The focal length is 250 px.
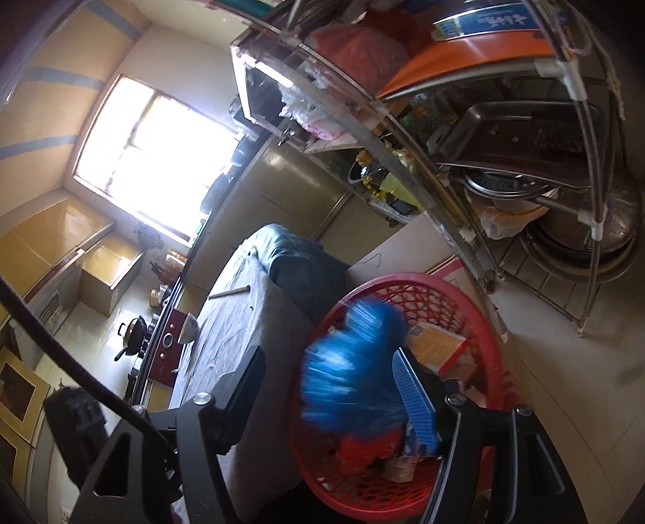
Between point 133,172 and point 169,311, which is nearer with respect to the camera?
point 169,311

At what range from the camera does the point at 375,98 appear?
30.0 cm

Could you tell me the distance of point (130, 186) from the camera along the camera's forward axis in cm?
168.3

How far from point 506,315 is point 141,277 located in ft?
9.297

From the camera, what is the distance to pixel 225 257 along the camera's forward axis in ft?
5.538

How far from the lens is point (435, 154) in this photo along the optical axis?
1.231ft

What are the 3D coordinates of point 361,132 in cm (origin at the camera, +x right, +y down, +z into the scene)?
(6.2, -27.2, 38.0)

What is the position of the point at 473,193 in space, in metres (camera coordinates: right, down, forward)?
(0.312, -0.195, 0.436)

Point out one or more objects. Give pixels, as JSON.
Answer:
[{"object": "bright window", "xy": [148, 158]}, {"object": "pale tiled floor", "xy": [565, 383]}]

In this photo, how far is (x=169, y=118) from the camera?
151.0 cm

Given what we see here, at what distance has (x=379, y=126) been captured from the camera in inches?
14.32

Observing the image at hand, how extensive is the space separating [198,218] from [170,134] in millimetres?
899

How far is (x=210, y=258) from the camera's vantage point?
1.664 metres

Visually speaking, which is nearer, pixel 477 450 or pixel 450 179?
pixel 477 450

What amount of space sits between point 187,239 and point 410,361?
2522 millimetres

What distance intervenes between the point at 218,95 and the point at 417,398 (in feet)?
7.781

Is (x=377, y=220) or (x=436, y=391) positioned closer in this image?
(x=436, y=391)

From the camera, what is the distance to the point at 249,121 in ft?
4.600
